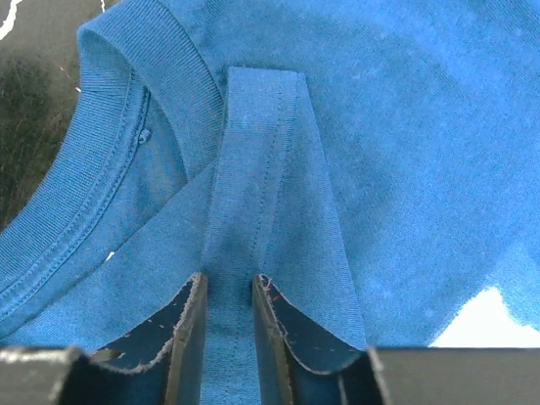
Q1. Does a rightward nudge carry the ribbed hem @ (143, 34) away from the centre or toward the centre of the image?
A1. toward the centre

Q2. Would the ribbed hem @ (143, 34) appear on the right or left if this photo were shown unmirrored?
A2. left

